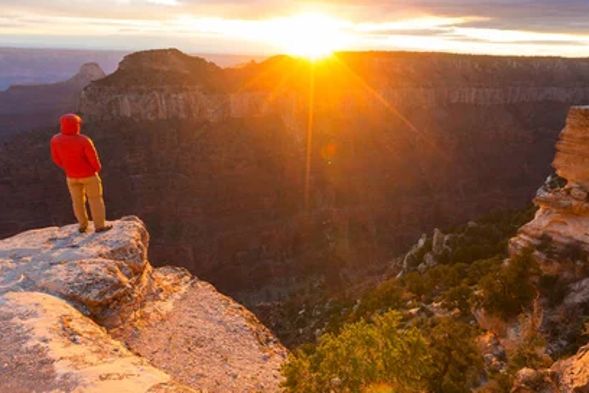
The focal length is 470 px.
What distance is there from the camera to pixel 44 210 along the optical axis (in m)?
57.4

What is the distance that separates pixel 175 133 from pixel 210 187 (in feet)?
31.9

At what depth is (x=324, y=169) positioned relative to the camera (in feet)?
229

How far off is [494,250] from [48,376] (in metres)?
27.5

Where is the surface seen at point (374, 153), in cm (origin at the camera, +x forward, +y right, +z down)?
(7437, 1297, -685)

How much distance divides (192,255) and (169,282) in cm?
4064

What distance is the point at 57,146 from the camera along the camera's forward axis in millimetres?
11666

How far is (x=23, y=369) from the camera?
7.18 metres

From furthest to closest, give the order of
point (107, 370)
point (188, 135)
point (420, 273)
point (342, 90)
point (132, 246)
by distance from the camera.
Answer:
1. point (342, 90)
2. point (188, 135)
3. point (420, 273)
4. point (132, 246)
5. point (107, 370)

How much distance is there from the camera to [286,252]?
57.0 metres

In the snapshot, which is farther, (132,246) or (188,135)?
(188,135)

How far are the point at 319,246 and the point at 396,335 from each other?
4828cm

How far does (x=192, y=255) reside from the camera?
177 ft

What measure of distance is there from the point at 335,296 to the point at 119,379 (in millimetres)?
34627

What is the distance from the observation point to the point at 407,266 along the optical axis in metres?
34.6

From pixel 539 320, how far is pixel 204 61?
6526 centimetres

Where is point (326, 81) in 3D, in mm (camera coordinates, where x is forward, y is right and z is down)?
(78107, 5551, -19142)

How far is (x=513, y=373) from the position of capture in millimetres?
14108

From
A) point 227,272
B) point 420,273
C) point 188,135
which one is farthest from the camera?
point 188,135

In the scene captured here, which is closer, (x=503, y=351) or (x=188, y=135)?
(x=503, y=351)

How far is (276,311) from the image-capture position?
40125 mm

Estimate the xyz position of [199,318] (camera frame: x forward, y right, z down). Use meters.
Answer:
(12.59, -2.45, 3.21)

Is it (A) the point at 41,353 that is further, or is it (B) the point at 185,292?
(B) the point at 185,292
